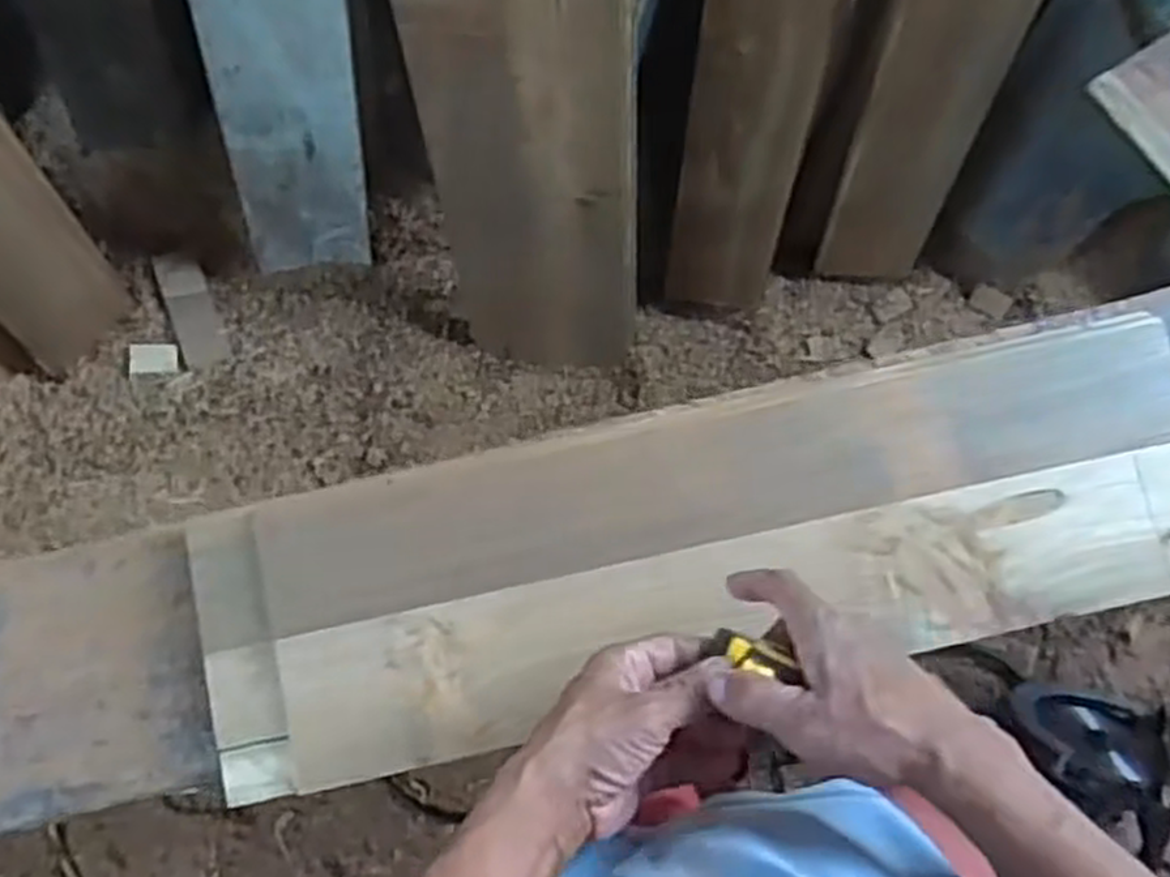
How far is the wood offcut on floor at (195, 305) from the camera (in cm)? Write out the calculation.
Edges: (171, 254), (209, 369)
True span ≈ 13.5 cm
Span in the image = √((209 - 171)² + (369 - 254)²) = 121 px
Focal length ≈ 1000 px
Depth = focal length × true span / span in the image = 1000 × 13.5 / 121 = 111.6 cm
